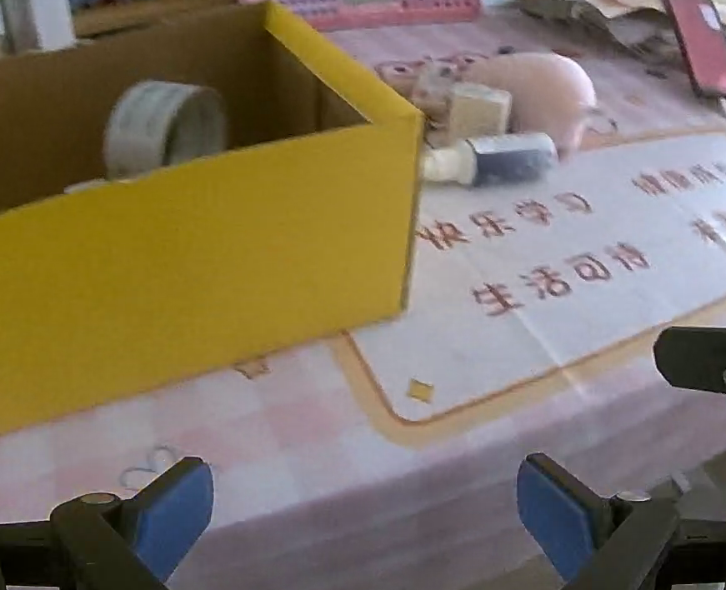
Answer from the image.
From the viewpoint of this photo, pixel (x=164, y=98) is 13.8 inches away.
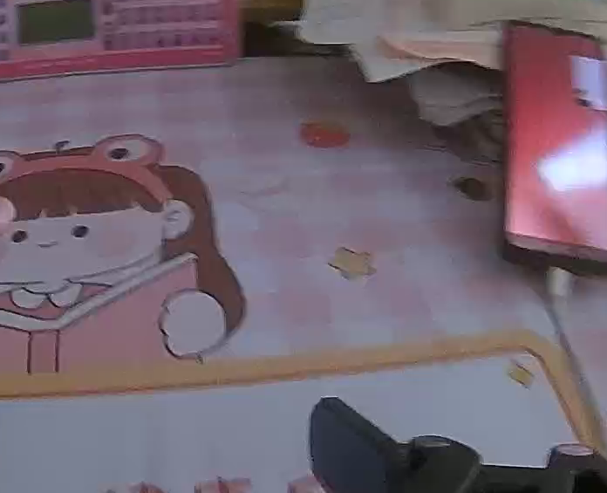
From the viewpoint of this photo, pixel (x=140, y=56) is 20.9 inches away.
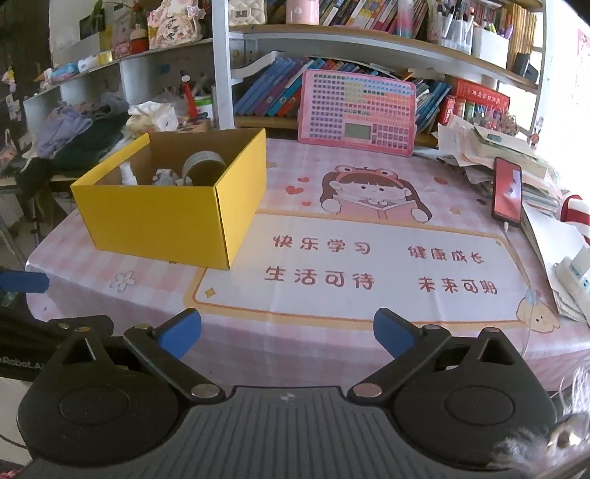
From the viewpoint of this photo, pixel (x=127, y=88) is 29.7 inches away.
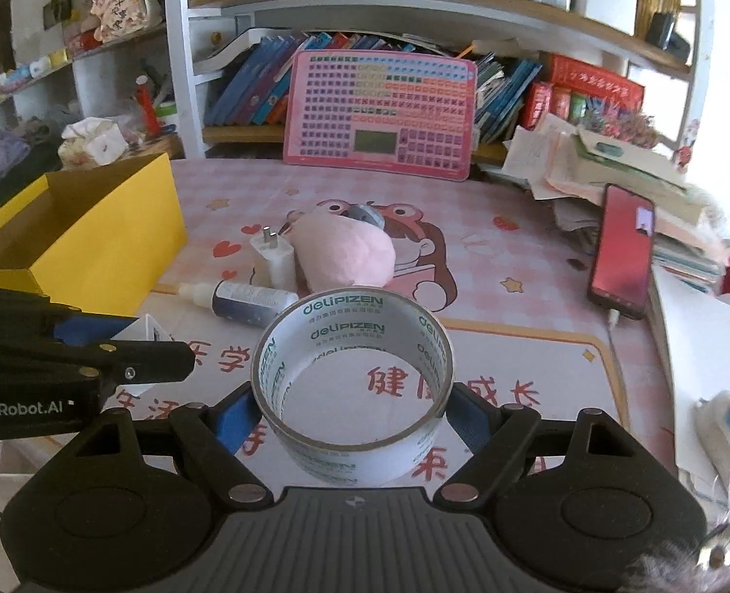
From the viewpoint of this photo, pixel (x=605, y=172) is 14.6 inches away.
